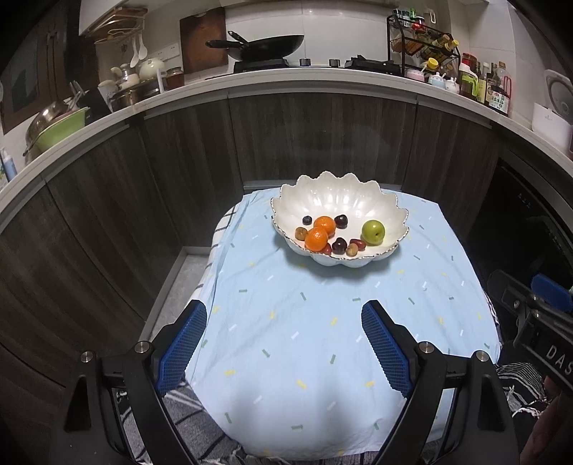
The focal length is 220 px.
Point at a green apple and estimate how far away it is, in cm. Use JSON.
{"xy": [372, 230], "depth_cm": 40.1}
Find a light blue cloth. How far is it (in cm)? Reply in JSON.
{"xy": [285, 368], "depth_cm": 26.7}
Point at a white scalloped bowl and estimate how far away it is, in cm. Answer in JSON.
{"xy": [331, 196], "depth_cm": 52.1}
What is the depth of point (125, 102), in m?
0.815
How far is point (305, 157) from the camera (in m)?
0.680
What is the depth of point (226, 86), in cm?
51.2
